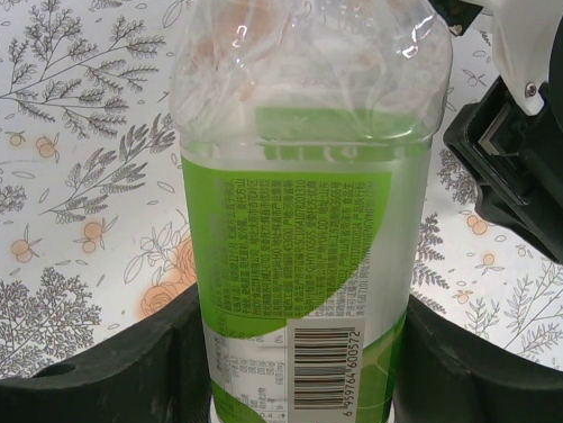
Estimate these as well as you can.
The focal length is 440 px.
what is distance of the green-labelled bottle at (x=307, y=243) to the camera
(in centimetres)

8.7 cm

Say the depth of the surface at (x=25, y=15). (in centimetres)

29.9 cm

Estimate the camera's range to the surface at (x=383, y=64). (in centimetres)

8.1 cm

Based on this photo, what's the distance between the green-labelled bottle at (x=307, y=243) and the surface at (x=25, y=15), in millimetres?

305 mm

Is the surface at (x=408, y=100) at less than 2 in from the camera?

no

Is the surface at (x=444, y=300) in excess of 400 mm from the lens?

no

